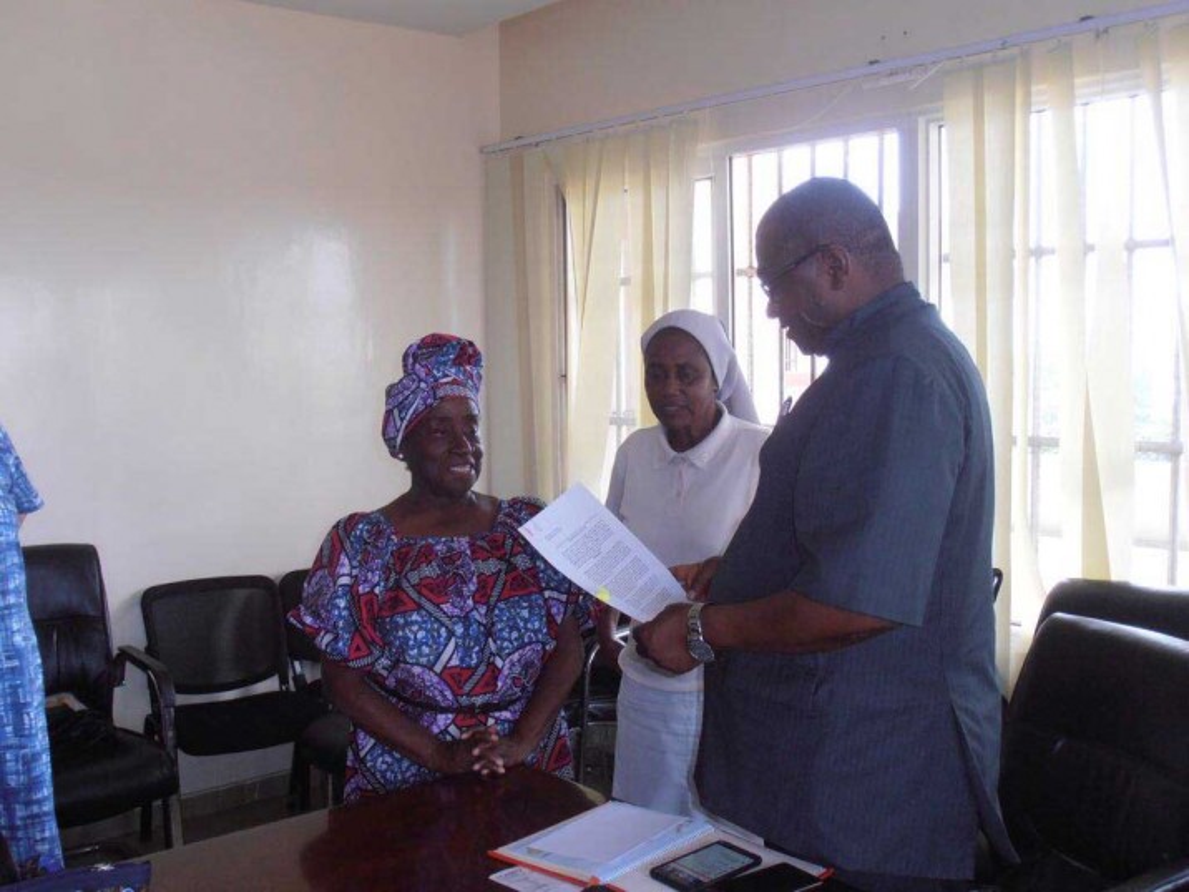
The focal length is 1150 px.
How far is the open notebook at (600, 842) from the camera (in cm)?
164.2
